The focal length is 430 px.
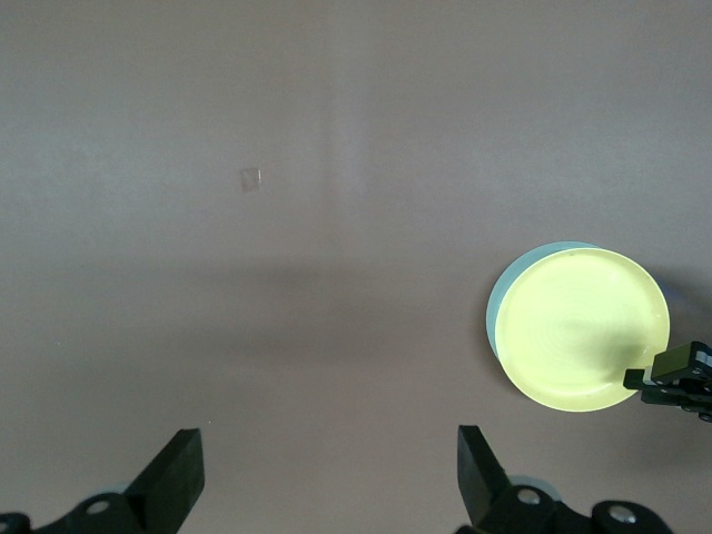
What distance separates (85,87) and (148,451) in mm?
474

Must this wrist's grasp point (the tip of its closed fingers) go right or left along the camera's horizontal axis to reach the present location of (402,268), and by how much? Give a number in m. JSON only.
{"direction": "right", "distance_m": 0.061}

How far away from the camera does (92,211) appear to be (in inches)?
21.36

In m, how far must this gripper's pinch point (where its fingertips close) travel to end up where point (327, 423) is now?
0.406

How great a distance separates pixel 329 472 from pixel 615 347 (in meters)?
0.378

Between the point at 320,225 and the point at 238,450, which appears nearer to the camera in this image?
the point at 320,225

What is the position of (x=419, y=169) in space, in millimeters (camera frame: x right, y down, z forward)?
(70, -118, 498)

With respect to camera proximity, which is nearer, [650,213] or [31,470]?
[650,213]

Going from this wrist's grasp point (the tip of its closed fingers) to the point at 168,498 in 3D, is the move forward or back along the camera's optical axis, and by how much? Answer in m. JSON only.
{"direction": "back", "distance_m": 0.041}

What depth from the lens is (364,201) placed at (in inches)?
20.02

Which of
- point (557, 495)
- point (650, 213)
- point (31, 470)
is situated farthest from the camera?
point (31, 470)

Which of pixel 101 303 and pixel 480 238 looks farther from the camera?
pixel 101 303

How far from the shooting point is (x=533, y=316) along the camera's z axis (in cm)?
49.1

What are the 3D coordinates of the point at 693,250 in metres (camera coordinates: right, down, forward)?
(0.376, -0.024, 0.480)

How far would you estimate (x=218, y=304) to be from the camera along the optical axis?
0.541m

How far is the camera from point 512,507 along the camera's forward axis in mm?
100

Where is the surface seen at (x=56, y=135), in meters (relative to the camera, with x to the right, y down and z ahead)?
(-0.380, -0.171, 0.535)

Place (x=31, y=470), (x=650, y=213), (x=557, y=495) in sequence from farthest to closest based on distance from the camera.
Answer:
(x=31, y=470) > (x=557, y=495) > (x=650, y=213)

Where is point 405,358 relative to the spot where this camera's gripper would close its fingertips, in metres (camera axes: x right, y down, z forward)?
(0.067, 0.044, 0.363)

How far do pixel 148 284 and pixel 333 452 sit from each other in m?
0.319

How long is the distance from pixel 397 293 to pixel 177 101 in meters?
0.351

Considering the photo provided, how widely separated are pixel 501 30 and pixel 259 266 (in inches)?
15.15

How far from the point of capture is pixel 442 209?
50.1 cm

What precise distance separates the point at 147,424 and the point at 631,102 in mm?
707

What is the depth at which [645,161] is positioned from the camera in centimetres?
47.3

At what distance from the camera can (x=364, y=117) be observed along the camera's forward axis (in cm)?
49.6

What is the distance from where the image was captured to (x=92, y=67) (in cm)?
52.0
